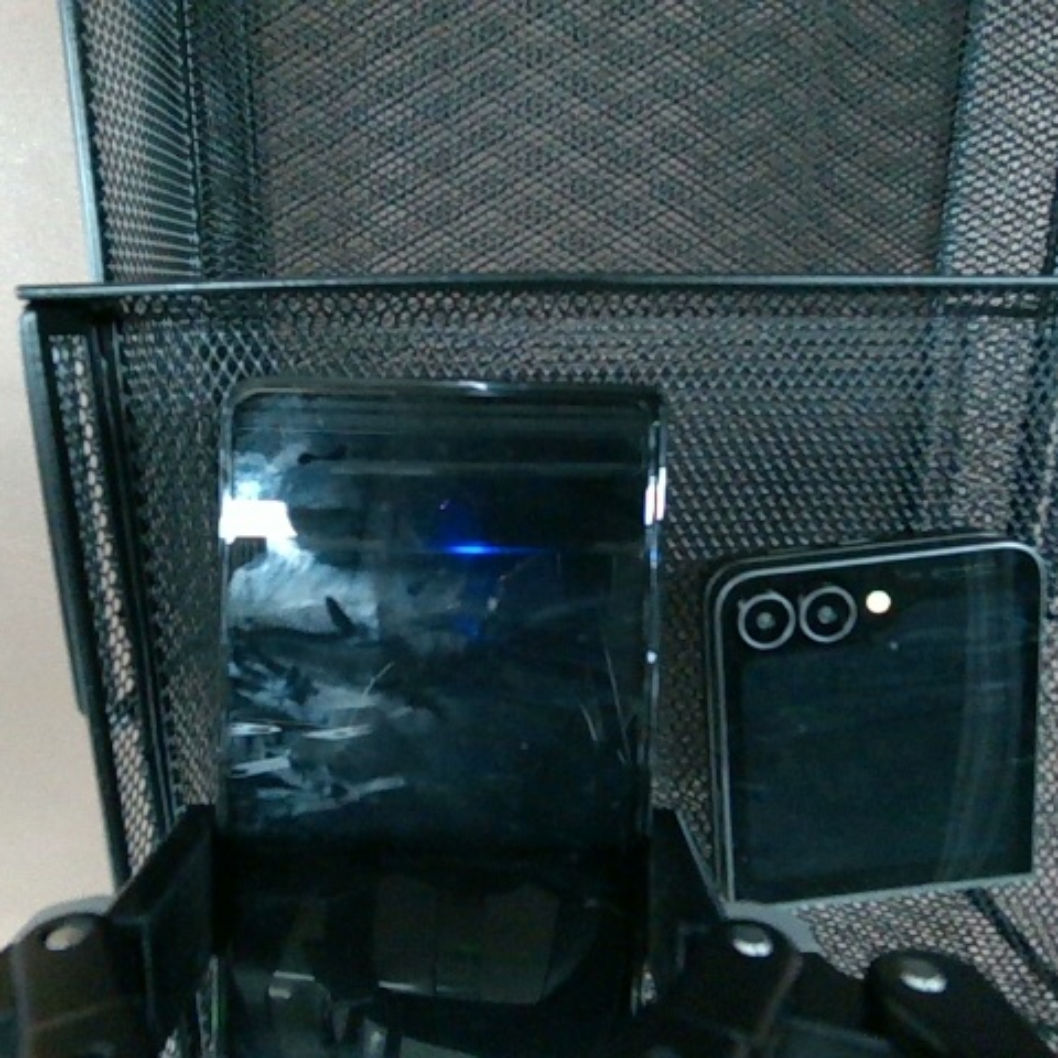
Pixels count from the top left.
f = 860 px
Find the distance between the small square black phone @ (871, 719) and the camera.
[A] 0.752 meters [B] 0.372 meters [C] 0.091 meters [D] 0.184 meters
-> D
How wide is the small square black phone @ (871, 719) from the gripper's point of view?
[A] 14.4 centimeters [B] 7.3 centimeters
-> B
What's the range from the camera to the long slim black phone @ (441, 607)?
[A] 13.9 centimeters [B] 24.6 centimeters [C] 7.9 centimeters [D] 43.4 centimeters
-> A
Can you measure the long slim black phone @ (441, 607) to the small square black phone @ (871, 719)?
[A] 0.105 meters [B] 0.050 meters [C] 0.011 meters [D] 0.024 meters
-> A
